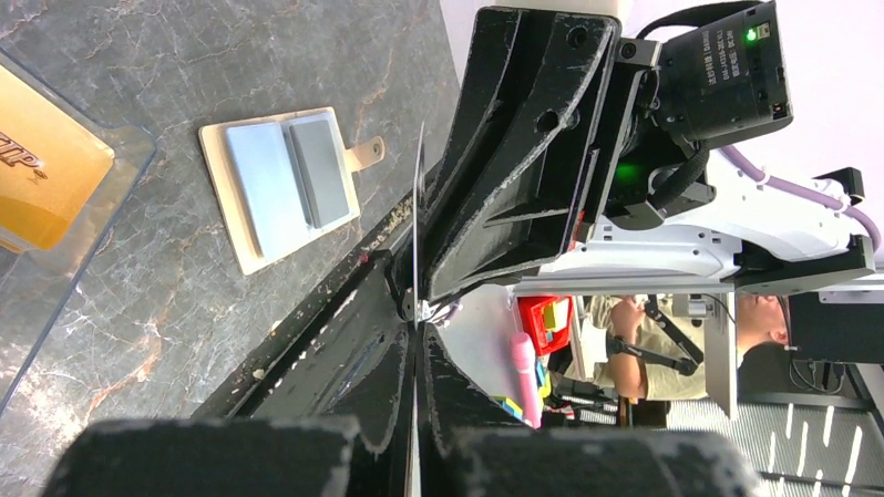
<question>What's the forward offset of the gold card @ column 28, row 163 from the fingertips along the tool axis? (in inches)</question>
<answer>I'd say 3.1 in.</answer>
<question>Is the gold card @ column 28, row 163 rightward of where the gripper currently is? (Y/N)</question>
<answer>N.</answer>
